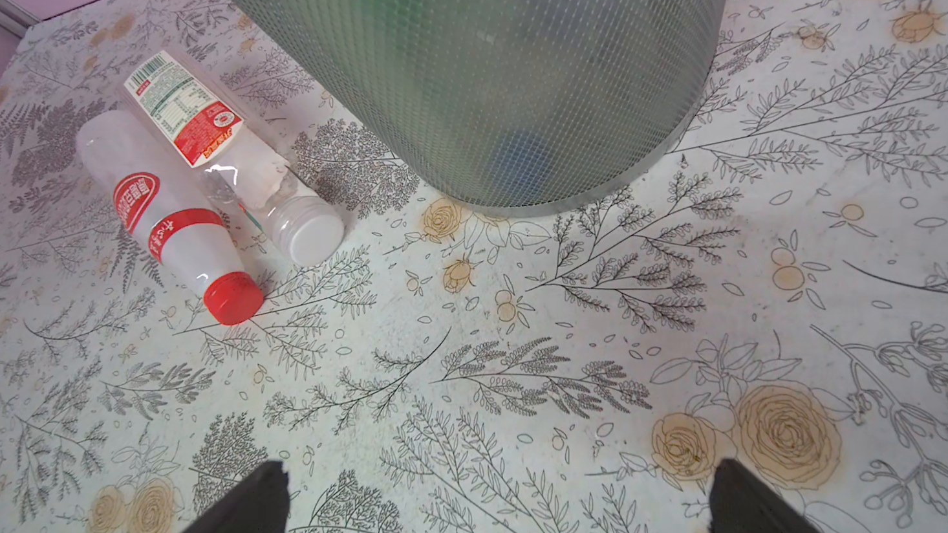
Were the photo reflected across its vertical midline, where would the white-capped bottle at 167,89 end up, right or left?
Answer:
right
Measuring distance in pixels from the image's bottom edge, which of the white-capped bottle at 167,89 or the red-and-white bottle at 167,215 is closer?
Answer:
the red-and-white bottle
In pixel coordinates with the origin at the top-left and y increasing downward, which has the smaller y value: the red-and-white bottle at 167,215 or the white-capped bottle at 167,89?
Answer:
the white-capped bottle
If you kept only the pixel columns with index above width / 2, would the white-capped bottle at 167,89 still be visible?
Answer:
no
